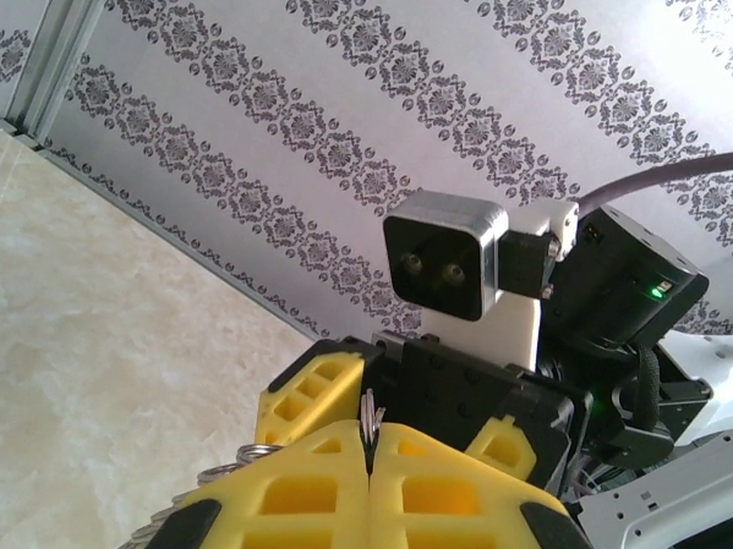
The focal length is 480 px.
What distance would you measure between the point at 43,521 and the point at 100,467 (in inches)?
2.05

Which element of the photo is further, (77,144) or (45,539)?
(77,144)

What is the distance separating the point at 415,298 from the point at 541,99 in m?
0.492

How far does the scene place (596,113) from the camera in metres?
0.588

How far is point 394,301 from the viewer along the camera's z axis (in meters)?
0.729

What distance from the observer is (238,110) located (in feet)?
2.040

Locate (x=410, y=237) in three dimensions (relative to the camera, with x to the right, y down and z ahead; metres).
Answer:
(0.016, -0.014, 0.179)

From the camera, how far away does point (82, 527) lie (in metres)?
0.329

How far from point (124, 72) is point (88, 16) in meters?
0.069

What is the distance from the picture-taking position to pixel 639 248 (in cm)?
21.7

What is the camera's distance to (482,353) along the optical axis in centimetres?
20.3

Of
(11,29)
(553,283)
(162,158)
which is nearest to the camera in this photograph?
(553,283)

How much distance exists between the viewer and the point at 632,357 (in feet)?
0.816

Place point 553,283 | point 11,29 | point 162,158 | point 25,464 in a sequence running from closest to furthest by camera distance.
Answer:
point 553,283 → point 25,464 → point 11,29 → point 162,158

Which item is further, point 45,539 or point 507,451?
point 45,539

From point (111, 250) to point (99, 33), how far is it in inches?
11.08

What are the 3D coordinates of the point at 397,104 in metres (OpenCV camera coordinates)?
(0.038, -0.213, 0.603)

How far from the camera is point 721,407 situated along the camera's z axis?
284 millimetres

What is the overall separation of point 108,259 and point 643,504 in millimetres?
589

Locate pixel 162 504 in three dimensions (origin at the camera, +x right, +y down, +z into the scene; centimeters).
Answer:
(-16.0, 18.1, 37.4)

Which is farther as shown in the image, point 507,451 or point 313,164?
point 313,164

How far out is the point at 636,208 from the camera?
0.638 meters

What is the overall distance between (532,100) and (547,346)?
0.436m
